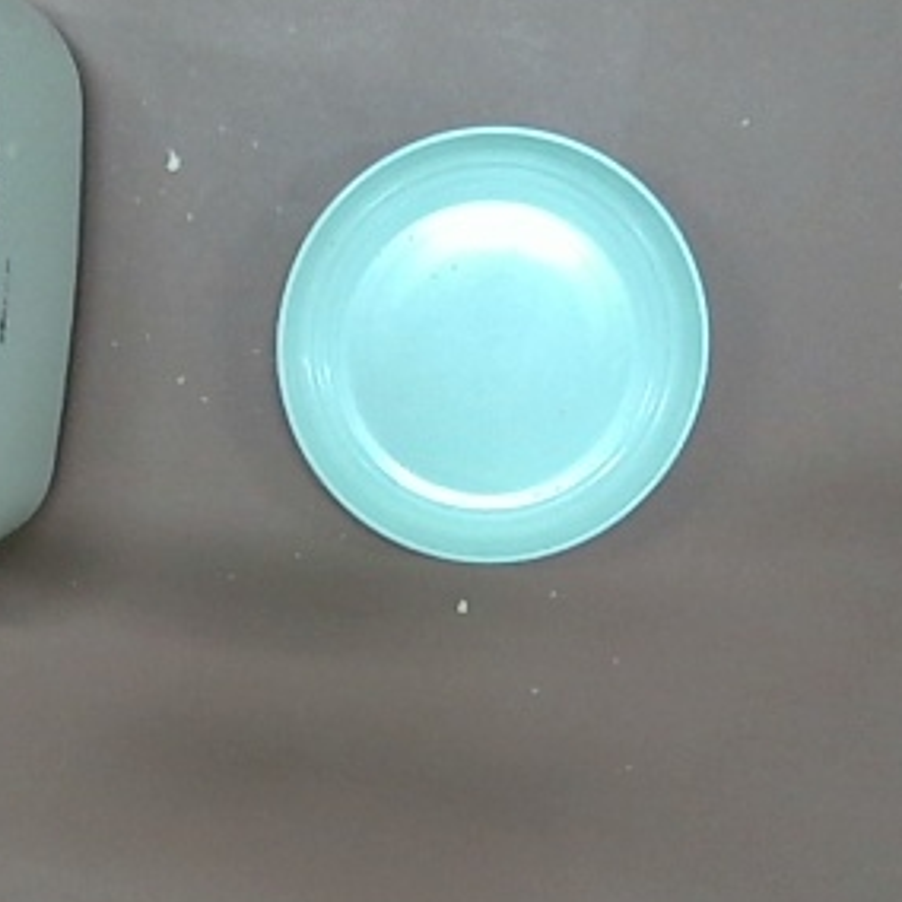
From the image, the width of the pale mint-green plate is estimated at 0.202 m.
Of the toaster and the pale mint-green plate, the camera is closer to the toaster.
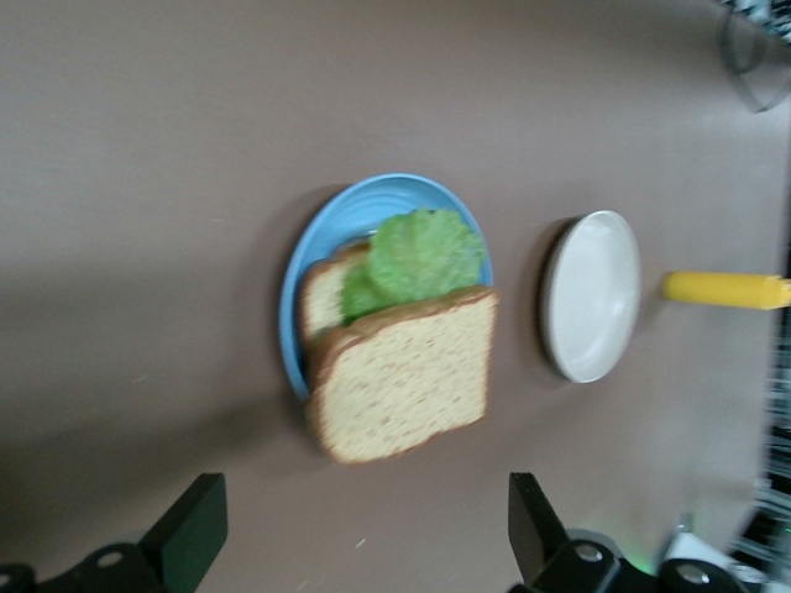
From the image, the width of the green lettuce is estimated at 0.061 m.
